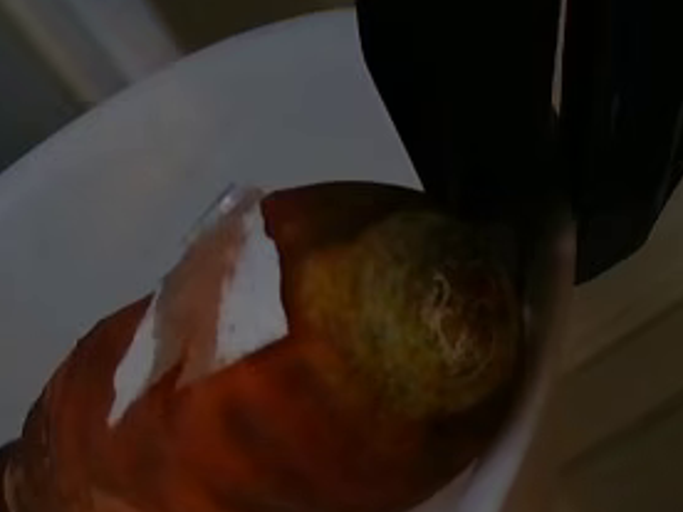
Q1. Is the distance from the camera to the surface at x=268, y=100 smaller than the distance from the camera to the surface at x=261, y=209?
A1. No.

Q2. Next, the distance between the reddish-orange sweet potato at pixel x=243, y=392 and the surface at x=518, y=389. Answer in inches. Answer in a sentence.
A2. distance from the reddish-orange sweet potato at pixel x=243, y=392 to the surface at x=518, y=389 is roughly 1 inch

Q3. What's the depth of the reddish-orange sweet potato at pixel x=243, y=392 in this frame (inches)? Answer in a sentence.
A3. Measured from the camera, the reddish-orange sweet potato at pixel x=243, y=392 is 4 inches away.

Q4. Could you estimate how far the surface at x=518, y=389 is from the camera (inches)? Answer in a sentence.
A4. The surface at x=518, y=389 appears at a camera distance of 4 inches.

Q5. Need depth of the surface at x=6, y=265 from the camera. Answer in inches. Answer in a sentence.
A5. In camera coordinates, the surface at x=6, y=265 has a depth of 8 inches.

